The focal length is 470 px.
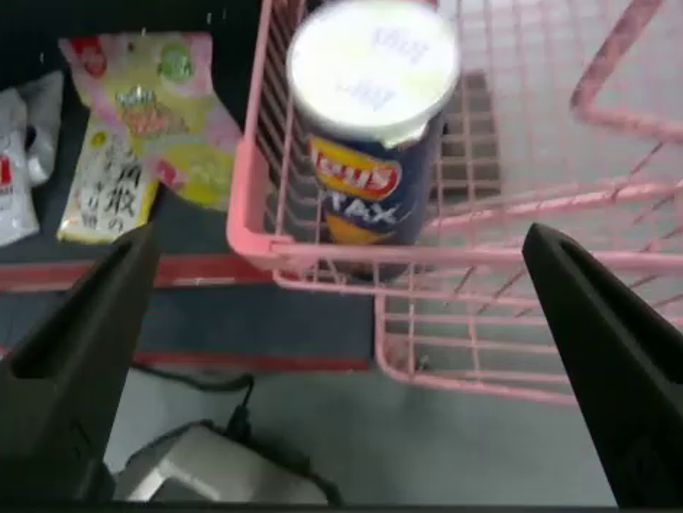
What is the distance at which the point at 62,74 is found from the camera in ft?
2.202

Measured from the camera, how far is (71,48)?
1.399 feet

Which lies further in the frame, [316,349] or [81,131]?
[316,349]

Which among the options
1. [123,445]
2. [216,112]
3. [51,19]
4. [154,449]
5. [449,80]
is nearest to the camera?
[449,80]

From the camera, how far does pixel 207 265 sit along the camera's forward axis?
55.0cm

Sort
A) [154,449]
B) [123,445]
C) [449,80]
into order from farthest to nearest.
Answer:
[123,445]
[154,449]
[449,80]

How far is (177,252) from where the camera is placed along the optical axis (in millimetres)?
550

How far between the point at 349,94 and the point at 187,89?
266 mm

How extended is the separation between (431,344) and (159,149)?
1.989ft

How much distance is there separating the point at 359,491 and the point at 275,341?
32.0cm

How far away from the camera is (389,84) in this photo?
182 millimetres

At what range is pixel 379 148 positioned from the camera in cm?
19.1

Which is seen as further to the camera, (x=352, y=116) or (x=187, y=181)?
(x=187, y=181)

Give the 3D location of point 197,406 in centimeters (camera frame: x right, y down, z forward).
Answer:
(-30.7, 31.9, 98.8)

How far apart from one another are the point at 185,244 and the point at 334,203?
341 mm

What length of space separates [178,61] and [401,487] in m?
0.803

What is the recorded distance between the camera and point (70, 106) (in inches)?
26.59

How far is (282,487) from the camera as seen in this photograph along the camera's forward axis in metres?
0.716

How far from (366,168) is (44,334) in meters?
0.153

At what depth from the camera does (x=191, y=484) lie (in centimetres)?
73.7

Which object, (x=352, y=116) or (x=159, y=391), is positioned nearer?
(x=352, y=116)

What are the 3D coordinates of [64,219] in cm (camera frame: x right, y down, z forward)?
(-35.2, -4.7, 57.8)

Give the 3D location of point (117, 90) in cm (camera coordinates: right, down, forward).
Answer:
(-21.1, -15.6, 43.3)
